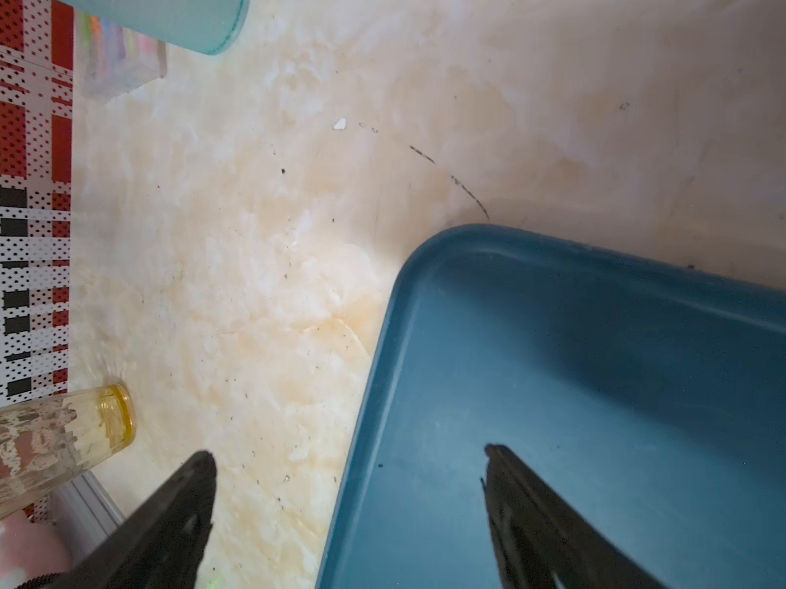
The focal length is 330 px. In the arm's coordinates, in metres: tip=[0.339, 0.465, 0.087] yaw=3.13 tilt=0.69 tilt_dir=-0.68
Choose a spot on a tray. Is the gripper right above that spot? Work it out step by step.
Tray: at (636, 371)
Going straight down, the gripper lands at: (429, 401)
Offset right in the image ≈ 0.073 m
Offset up in the image ≈ 0.024 m
Image right, in the arm's axes = (cos(yaw), sin(yaw)) = (cos(3.13), sin(3.13)) = (-1.000, 0.012)
Image up, in the arm's axes = (-sin(yaw), cos(yaw)) = (-0.012, -1.000)
Move = offset right × image right + offset up × image up = 0.073 × (-1.000, 0.012) + 0.024 × (-0.012, -1.000) = (-0.073, -0.023) m
Target = tip + move = (0.339, 0.465) + (-0.073, -0.023) = (0.266, 0.442) m
Length of the move = √((-0.073)² + (-0.023)²) = 0.077 m
Lined up (within 0.02 m)? 0.077 ≥ 0.02, so no
